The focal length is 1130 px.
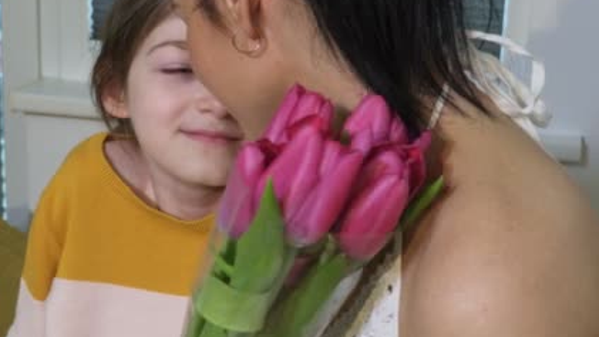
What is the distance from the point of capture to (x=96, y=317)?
3.91 feet

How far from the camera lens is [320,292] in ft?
2.41

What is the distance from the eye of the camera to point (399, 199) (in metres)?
0.66

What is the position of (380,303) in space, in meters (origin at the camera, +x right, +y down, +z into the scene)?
(0.06, 0.09, 0.78)

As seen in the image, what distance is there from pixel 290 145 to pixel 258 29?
129mm

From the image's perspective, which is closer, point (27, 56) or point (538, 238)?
point (538, 238)

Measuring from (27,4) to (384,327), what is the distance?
5.02 ft

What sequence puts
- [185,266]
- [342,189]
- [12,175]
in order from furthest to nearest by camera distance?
[12,175]
[185,266]
[342,189]

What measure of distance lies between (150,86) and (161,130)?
46 mm

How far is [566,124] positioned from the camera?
74.0 inches

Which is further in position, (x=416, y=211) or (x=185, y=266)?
(x=185, y=266)

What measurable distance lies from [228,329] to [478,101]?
23 cm

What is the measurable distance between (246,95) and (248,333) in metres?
0.17

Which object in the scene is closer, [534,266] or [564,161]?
[534,266]

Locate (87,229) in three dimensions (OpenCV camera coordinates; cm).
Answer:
(-22, 6, 117)

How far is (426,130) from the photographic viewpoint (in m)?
0.74

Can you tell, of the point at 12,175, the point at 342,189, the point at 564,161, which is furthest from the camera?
the point at 12,175

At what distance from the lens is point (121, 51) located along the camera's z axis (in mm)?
1156

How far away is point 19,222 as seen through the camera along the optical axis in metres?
2.27

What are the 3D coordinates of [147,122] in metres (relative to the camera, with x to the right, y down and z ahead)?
(-0.15, -0.04, 1.11)

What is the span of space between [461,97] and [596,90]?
115cm

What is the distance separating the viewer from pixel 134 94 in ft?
3.69

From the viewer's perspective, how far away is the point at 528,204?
0.71 metres
